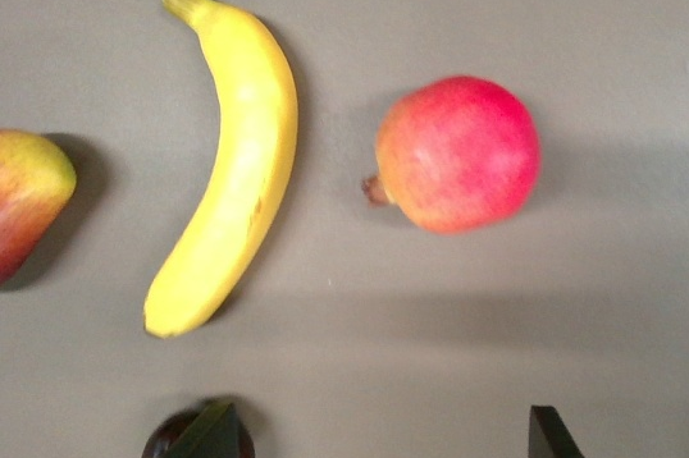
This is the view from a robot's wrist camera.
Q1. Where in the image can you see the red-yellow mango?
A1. (26, 193)

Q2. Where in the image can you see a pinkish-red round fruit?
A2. (453, 152)

